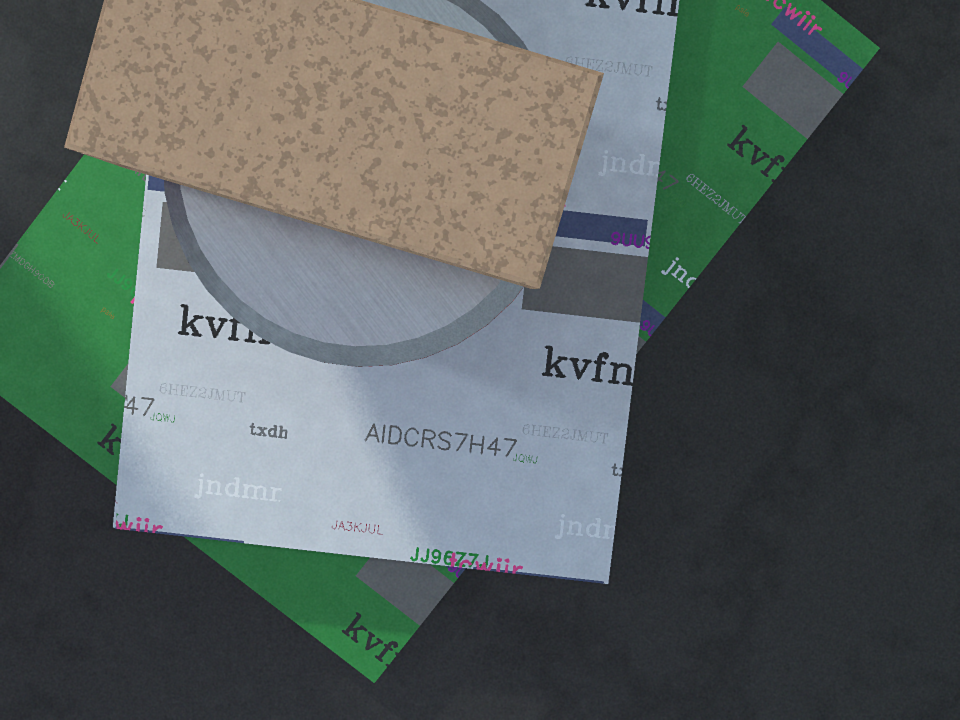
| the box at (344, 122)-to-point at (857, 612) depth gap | 17 centimeters |
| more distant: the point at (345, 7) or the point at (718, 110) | The point at (718, 110) |
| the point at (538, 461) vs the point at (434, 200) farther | The point at (538, 461) |
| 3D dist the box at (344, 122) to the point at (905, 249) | 22 centimeters |
